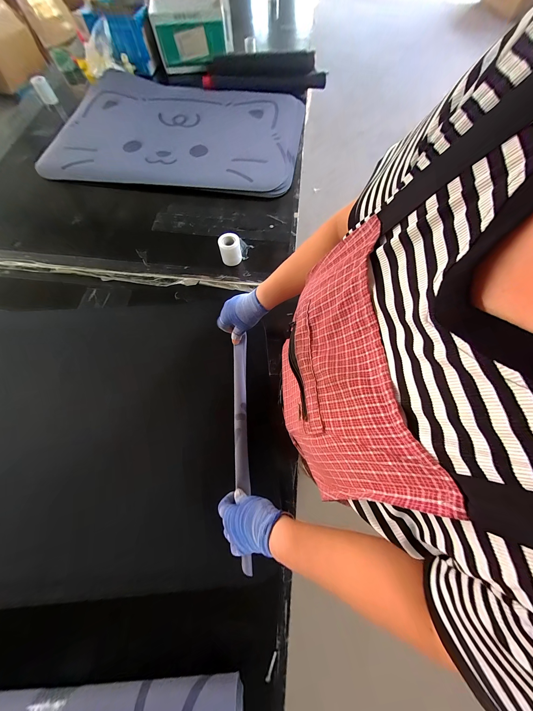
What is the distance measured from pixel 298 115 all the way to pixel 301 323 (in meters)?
1.13

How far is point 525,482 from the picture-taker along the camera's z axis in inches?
4.65

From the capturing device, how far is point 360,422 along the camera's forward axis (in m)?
0.20

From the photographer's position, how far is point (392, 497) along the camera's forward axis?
0.17 m

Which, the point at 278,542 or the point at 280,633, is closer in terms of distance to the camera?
the point at 278,542

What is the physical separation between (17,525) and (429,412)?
0.64 metres

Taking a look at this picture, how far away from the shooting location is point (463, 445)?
141 millimetres

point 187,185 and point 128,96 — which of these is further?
point 128,96

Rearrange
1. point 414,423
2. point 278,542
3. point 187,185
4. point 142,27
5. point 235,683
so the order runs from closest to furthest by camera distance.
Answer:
1. point 414,423
2. point 278,542
3. point 235,683
4. point 187,185
5. point 142,27

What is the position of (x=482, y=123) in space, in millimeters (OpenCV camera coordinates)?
(147, -158, 154)

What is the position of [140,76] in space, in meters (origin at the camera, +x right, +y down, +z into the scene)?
(-0.634, -1.401, 1.135)

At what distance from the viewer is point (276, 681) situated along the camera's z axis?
0.39m

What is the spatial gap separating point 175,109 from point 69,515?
1493 mm

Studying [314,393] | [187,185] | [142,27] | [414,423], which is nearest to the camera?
[414,423]

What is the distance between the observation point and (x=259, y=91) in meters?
1.00

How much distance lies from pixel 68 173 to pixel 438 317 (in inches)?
50.58

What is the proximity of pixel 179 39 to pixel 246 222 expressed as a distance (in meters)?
1.16

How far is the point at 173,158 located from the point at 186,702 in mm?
1385

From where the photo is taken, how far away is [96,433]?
0.49 m

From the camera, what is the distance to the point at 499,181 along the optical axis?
0.14m

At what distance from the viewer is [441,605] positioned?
206 millimetres

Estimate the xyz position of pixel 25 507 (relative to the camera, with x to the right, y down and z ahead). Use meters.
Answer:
(-0.432, 0.271, 0.405)

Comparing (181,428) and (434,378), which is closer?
(434,378)
